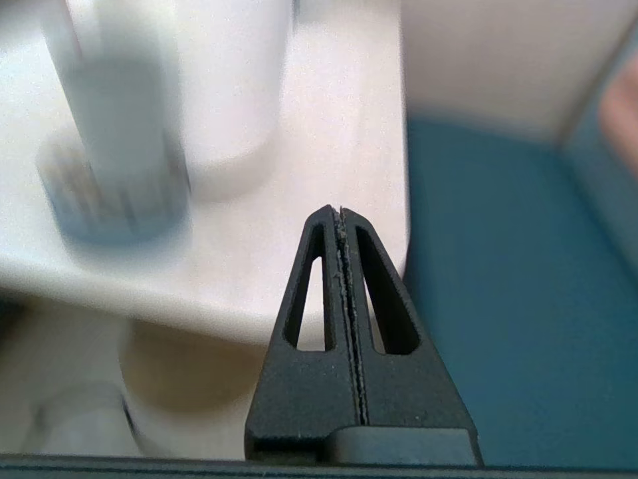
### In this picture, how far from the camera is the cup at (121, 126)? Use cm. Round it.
31 cm

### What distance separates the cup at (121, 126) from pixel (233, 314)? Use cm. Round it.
16 cm

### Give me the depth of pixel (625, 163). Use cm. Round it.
104 cm

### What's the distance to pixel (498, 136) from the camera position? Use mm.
1227 mm

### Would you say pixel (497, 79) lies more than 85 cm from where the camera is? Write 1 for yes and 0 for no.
1

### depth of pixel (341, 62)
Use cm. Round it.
70 cm

